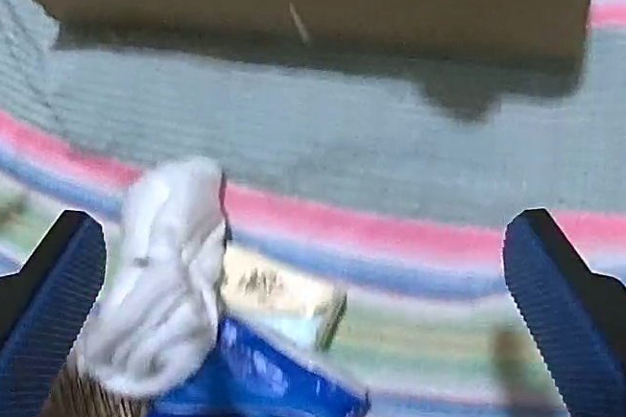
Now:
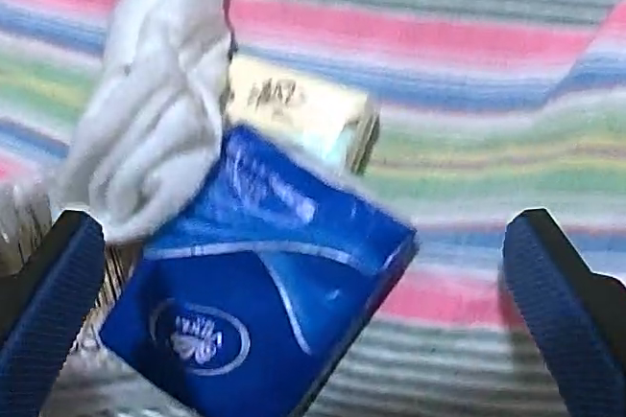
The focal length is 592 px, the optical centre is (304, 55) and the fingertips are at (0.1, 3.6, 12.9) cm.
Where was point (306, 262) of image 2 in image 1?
out of view
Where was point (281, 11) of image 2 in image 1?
[268, 204]
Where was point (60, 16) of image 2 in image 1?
[76, 181]
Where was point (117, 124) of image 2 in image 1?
[136, 319]
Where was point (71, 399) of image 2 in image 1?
out of view
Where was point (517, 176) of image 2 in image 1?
[452, 358]
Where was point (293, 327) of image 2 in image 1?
out of view
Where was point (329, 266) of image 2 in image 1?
out of view
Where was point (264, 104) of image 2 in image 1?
[251, 290]
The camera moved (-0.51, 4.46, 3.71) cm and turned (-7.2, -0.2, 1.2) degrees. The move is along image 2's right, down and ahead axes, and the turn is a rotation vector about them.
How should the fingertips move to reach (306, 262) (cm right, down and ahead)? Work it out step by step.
In image 1: out of view, so can't triangulate
Depth by eye: about 13.5 cm
Right of the camera: about 0.1 cm
Down from the camera: about 4.9 cm
From the fingertips = (right, down, depth) - fingertips = (0.1, 4.9, 13.5) - (0.1, 3.6, 12.9) = (0.0, 1.3, 0.6) cm
Between the fingers? maybe
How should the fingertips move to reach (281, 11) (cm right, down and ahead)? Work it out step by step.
In image 1: (268, 204)
Lens distortion: small
Corrected for the turn = (268, 204) rotated by (7.2, 0.2, -1.2) degrees = (273, 128)
Parallax in y = 128 - 11 = 117 px
Pixels from centre = 128 - 55 = 73 px
Depth = (focal length * move down - pixels from centre * move ahead) / parallax = (592 * 4.46 - 73 * 3.71) / 117 = (2640.32 - 270.83) / 117 = 2369.49 / 117 = 20.3 cm
Right of the camera = (x - centre x) * depth / focal length = (281 - 304) * 20.3 / 592 = -0.8 cm
Down from the camera = (y - centre y) * depth / focal length = (11 - 55) * 20.3 / 592 = -1.5 cm
From the fingertips = (right, down, depth) - fingertips = (-0.8, -1.5, 20.3) - (0.1, 3.6, 12.9) = (-0.9, -5.1, 7.4) cm
Between the fingers? no
